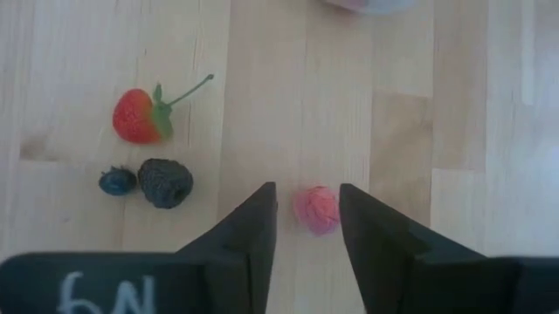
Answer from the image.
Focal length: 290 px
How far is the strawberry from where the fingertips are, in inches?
3.6 inches

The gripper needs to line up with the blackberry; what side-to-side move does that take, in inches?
2.5 inches left

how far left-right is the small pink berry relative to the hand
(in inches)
0.4 inches right

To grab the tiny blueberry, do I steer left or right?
left

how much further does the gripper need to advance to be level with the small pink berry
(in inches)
1.6 inches

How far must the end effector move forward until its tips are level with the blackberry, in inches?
1.0 inches

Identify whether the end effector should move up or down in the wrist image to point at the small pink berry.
down

